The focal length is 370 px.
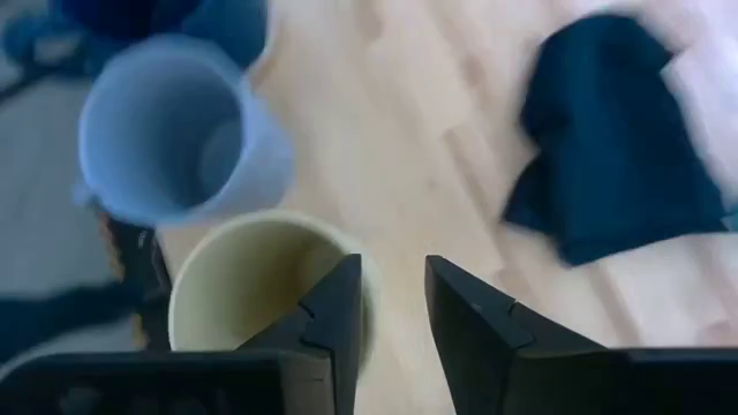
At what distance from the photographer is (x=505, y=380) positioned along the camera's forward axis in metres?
0.06

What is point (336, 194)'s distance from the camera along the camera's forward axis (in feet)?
1.38

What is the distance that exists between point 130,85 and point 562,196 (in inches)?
14.00

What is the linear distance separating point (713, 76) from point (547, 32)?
0.551 ft

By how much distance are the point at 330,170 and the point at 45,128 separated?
1450mm

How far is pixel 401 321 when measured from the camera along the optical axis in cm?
39.8

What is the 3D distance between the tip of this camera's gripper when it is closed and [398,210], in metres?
0.30

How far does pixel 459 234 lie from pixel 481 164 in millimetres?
79

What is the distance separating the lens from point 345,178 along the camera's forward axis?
0.42 metres

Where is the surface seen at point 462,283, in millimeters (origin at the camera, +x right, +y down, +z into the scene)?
(23, 18, 89)

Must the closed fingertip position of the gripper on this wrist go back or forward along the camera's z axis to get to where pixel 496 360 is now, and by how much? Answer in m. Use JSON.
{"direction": "back", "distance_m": 0.044}

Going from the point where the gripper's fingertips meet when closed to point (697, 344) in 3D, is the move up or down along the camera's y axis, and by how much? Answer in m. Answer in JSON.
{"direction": "down", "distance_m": 0.118}

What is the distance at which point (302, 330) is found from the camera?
6.3 cm

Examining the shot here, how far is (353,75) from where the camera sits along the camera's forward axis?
42.8cm

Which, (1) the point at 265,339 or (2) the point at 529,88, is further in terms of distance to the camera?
(2) the point at 529,88

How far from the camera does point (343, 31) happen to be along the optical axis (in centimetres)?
43.4

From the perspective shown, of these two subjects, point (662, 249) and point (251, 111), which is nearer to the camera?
point (251, 111)

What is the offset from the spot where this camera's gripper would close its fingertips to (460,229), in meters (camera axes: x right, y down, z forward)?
(0.089, 0.007, 0.289)

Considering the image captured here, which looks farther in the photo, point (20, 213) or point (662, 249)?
point (20, 213)

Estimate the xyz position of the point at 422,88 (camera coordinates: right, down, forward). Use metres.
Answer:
(0.061, -0.131, 0.416)

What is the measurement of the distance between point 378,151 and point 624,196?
0.25m

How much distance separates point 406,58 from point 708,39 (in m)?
0.31

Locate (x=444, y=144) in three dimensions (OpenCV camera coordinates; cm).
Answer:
(8.4, -6.7, 40.8)

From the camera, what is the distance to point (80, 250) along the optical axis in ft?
4.24

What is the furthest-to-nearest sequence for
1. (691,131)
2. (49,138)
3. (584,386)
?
(49,138), (691,131), (584,386)

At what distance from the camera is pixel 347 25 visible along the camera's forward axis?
1.421 feet

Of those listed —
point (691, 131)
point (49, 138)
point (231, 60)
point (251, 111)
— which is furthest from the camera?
point (49, 138)
